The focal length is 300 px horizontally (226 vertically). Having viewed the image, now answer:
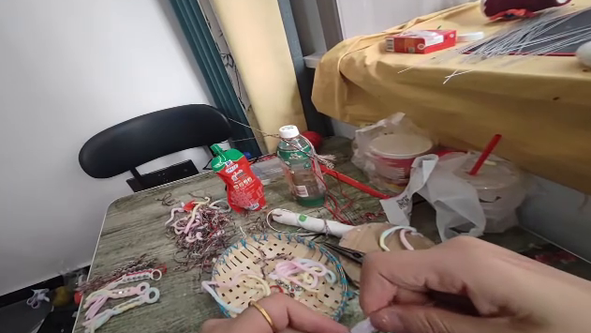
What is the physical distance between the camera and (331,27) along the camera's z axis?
1.940 feet

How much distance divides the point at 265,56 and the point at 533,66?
1.400 ft

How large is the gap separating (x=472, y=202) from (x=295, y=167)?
9.16 inches

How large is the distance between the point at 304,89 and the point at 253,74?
14.5cm

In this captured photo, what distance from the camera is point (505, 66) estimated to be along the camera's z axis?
0.392 metres

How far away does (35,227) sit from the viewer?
95.4cm

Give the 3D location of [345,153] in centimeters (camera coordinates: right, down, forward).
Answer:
(11.6, -4.8, 80.3)

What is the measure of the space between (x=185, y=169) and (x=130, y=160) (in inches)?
9.56

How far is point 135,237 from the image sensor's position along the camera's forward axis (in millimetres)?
609

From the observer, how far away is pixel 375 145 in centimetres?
57.0

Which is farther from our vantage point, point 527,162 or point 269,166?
point 269,166

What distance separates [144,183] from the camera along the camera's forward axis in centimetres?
100.2

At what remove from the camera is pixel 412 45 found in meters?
0.506

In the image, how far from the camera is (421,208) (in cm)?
60.0

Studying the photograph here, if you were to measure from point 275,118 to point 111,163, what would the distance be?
524 mm

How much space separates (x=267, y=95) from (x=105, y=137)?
1.603ft

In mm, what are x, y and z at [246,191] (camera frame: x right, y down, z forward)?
(-99, 65, 606)

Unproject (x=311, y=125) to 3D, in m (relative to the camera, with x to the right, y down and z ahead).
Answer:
(0.043, -0.154, 0.856)

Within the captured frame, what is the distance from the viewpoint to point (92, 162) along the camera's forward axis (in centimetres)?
74.4
